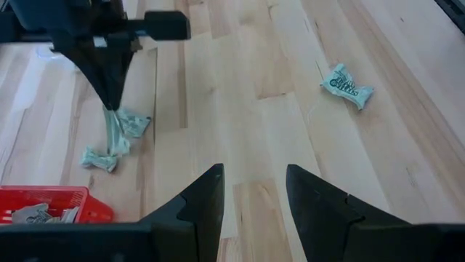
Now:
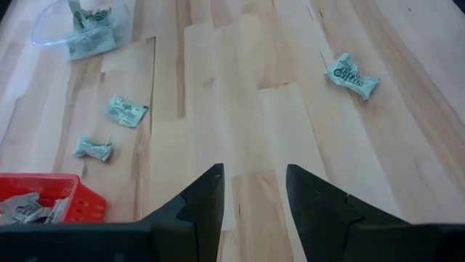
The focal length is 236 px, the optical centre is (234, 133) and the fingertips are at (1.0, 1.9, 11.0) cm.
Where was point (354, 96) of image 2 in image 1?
[350, 105]
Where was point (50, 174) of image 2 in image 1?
[58, 186]
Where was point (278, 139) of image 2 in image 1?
[277, 148]
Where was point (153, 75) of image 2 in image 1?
[155, 86]
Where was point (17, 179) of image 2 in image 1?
[26, 191]
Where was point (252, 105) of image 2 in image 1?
[251, 115]
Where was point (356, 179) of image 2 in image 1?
[352, 186]
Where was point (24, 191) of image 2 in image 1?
[34, 202]
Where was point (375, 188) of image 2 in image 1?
[370, 194]
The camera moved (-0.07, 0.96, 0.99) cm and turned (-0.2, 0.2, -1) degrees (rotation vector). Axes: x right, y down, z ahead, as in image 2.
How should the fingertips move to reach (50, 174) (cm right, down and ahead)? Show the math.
Same point in image 1: (58, 186)
Lens distortion: small
With the camera's turn undone = (58, 186) rotated by (0.2, -0.2, 1) degrees = (56, 182)
Shift in y = 182 - 174 = 8 px, too small to triangulate
Depth ≈ 20.8 cm
Right of the camera ≈ -16.5 cm
Down from the camera ≈ 3.7 cm
Offset = (right, down, depth) - fingertips = (-16.5, 3.7, 20.8) - (1.0, 1.9, 11.0) = (-17.5, 1.8, 9.8) cm
Would the fingertips close on that exact spot? no
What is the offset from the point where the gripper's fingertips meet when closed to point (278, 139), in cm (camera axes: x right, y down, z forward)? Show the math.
Same point in image 1: (277, 148)
Lens distortion: small
With the camera's turn undone = (277, 148) rotated by (0.2, -0.2, 1) degrees = (276, 148)
Shift in y = 148 - 139 = 9 px, too small to triangulate
Depth ≈ 23.4 cm
Right of the camera = (x - centre x) · depth / focal length = (278 - 234) · 23.4 / 236 = 4.4 cm
Down from the camera = (y - centre y) · depth / focal length = (139 - 133) · 23.4 / 236 = 0.6 cm
Offset = (right, down, depth) - fingertips = (4.4, 0.6, 23.4) - (1.0, 1.9, 11.0) = (3.4, -1.3, 12.4) cm
Would the fingertips close on that exact spot? no
